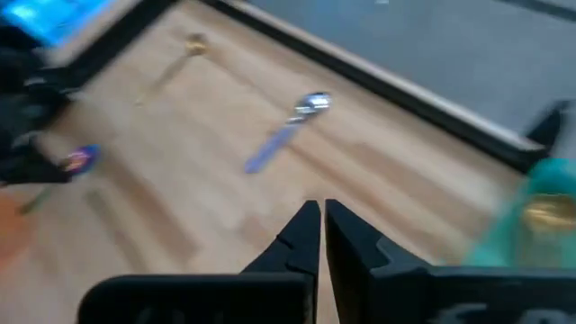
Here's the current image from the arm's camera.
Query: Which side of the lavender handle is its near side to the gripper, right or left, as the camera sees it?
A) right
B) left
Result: A
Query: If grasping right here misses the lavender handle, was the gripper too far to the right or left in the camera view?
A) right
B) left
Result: A
